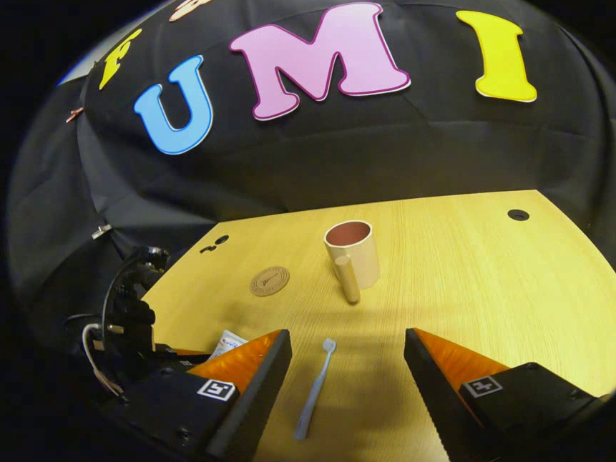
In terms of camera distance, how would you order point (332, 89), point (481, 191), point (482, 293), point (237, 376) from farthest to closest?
1. point (481, 191)
2. point (332, 89)
3. point (482, 293)
4. point (237, 376)

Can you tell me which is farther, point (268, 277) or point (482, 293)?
point (268, 277)

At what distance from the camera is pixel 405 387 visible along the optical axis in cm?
18.7

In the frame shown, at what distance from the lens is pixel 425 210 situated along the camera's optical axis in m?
0.50

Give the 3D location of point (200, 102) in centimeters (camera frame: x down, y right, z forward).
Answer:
(-37.8, -30.0, 47.0)

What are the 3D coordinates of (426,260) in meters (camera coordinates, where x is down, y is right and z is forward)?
(0.060, 0.206, 0.360)

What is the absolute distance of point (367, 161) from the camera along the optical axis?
1.724 ft

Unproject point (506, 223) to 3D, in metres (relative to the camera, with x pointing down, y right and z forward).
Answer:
(-0.020, 0.410, 0.349)

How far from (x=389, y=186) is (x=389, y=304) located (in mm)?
372

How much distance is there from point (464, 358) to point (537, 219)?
0.49 meters

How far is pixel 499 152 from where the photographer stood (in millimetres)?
380

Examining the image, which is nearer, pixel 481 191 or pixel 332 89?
pixel 332 89

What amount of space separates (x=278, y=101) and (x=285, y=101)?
0.62 inches

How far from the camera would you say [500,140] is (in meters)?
0.36

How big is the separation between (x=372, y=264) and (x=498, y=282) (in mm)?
209

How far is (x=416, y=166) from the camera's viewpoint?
0.50 meters

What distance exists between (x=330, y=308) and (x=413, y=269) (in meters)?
0.16

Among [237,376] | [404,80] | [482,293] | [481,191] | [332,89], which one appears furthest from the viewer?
[481,191]

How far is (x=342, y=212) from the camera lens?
2.084 feet

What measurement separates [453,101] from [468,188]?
0.27 meters

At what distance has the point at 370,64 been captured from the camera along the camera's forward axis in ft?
1.13

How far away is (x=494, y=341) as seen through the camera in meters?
0.18

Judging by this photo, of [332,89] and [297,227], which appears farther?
[297,227]
